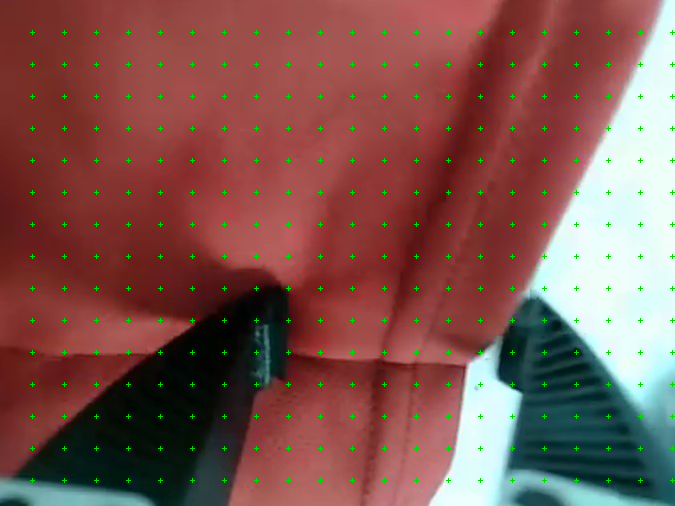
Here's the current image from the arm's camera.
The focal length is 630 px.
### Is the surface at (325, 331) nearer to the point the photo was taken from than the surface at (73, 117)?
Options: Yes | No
No

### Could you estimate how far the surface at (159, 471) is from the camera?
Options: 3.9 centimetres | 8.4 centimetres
8.4 centimetres

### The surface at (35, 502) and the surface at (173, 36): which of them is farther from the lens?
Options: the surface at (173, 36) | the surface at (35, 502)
the surface at (173, 36)

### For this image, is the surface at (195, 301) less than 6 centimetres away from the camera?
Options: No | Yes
No

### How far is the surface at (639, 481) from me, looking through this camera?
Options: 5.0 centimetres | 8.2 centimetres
8.2 centimetres

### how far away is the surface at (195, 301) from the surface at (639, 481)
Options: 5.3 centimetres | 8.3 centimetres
8.3 centimetres

